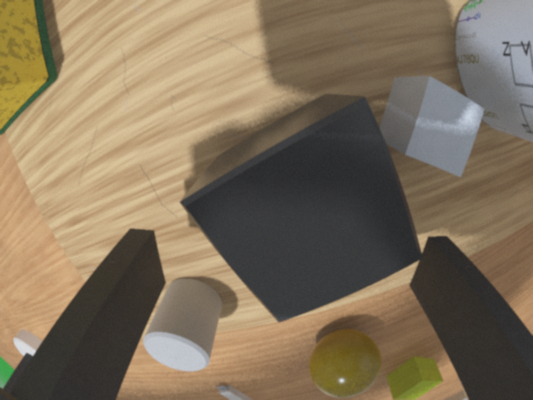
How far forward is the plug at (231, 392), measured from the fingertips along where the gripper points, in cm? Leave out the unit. 2.8
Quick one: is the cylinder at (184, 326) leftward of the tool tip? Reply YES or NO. YES
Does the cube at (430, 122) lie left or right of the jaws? right
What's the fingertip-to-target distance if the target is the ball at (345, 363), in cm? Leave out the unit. 7.5
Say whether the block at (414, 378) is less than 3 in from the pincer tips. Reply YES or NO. NO
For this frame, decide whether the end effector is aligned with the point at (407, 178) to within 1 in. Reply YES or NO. NO
